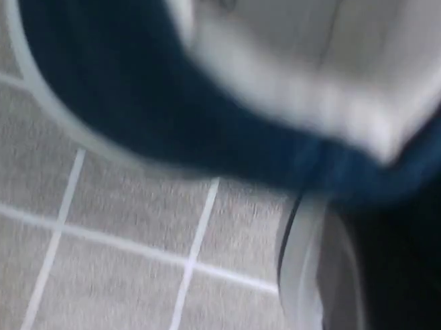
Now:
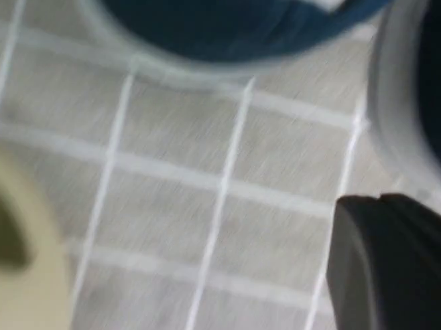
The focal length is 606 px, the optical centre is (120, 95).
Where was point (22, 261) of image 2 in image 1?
out of view
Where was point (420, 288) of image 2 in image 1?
on the gripper
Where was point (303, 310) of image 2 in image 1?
out of view
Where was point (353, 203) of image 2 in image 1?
on the gripper
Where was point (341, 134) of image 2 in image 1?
hidden
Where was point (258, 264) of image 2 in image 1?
out of view
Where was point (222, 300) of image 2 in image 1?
out of view
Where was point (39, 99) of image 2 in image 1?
out of view
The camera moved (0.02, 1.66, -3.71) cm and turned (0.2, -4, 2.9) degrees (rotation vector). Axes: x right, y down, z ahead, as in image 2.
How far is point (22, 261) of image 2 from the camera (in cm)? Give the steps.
Match in image 1: out of view, so can't triangulate
Depth ≈ 20.7 cm
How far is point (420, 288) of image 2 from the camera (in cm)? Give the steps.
Match in image 1: it moves with the camera, so can't triangulate
Depth ≈ 8.4 cm
